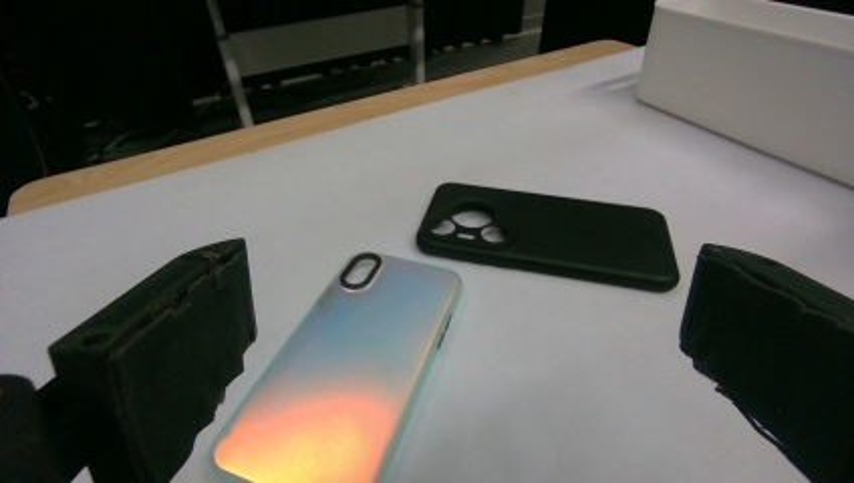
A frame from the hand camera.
> Facing the same way as the lens, would the tray at (756, 81) be off to your left or right?
right
> To get the tray at (756, 81) out of the picture by the shortest sideways route, do I slide it right or left?
right
